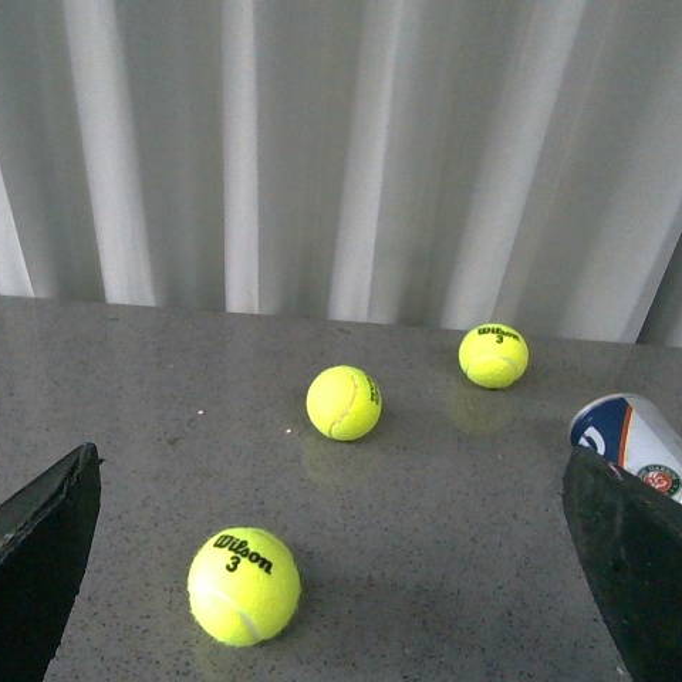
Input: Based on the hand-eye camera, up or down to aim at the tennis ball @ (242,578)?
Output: Down.
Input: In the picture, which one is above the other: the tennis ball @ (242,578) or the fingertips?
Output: The fingertips.
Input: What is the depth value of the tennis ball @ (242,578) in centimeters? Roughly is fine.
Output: 33 cm.
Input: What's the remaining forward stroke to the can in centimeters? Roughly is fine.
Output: 25 cm.
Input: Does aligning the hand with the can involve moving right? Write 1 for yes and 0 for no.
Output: 1
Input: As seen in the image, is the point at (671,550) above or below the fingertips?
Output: Below.
